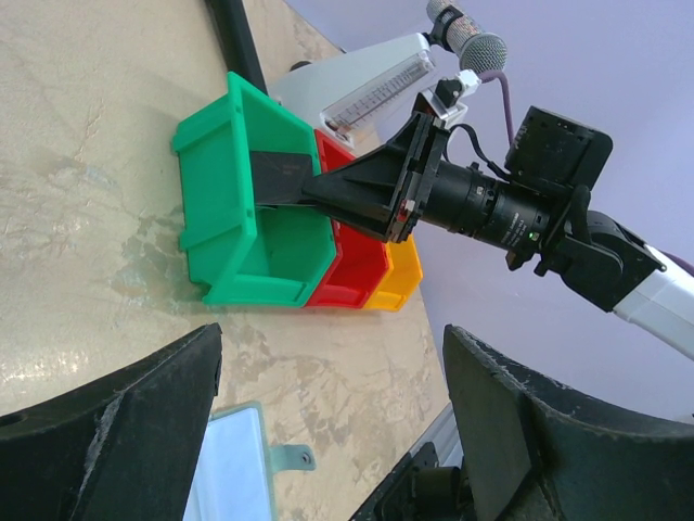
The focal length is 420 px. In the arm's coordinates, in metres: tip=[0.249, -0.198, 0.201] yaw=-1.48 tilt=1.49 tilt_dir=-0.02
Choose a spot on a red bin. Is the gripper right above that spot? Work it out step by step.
Red bin: pixel (360, 266)
Spot straight below the gripper: (51, 412)
Offset right in the image ≈ 0.256 m
Offset up in the image ≈ 0.224 m
Image right, in the arm's axes = (cos(yaw), sin(yaw)) = (cos(-1.48), sin(-1.48)) = (0.091, -0.996)
Image up, in the arm's axes = (-sin(yaw), cos(yaw)) = (0.996, 0.091)
Move = offset right × image right + offset up × image up = 0.256 × (0.091, -0.996) + 0.224 × (0.996, 0.091) = (0.246, -0.235) m
New position = tip + move = (0.249, -0.198) + (0.246, -0.235) = (0.495, -0.433) m
Distance to move = √(0.246² + (-0.235)²) = 0.340 m
Lined up (within 0.02 m)? 0.340 ≥ 0.02, so no
